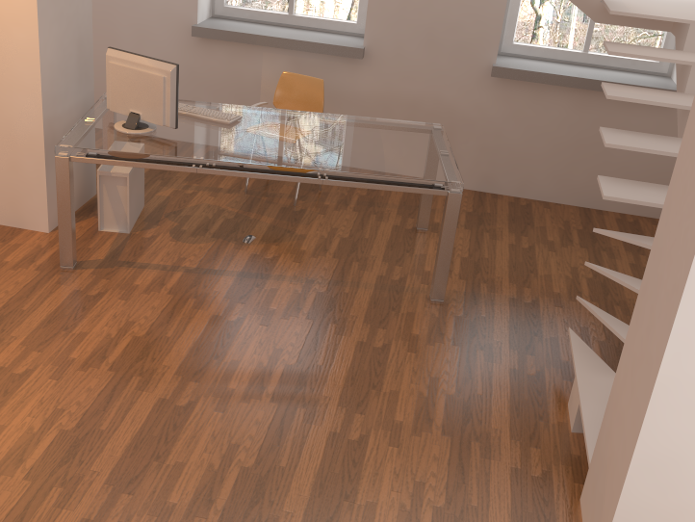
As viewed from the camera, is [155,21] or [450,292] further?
[155,21]

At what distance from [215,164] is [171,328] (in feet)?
3.02

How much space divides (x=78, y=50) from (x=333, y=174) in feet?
6.27

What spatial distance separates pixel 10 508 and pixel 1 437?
0.43 meters

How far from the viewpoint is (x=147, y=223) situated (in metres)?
5.56

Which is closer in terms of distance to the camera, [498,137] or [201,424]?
[201,424]

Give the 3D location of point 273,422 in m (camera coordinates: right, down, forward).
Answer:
(-0.33, 0.72, 3.83)

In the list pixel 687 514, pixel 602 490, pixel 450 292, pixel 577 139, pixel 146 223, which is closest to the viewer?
pixel 687 514

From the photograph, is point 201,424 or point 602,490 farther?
point 201,424

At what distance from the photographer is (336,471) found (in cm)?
358

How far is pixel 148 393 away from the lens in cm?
392

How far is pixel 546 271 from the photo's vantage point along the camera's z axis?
18.2 feet

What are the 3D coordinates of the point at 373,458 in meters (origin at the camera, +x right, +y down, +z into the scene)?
(0.11, 0.85, 3.68)

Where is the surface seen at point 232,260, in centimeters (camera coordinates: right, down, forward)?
(-71, 0, 521)

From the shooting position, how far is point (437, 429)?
12.9 ft

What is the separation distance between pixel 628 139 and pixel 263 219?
2.46 meters

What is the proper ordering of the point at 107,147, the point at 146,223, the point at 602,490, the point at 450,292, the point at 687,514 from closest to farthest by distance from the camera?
the point at 687,514, the point at 602,490, the point at 107,147, the point at 450,292, the point at 146,223

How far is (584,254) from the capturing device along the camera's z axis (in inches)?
230

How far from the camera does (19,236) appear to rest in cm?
521

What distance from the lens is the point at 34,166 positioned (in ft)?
16.7

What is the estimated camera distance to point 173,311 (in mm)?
4600

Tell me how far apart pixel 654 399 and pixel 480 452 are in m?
1.17

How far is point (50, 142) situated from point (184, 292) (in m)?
1.29
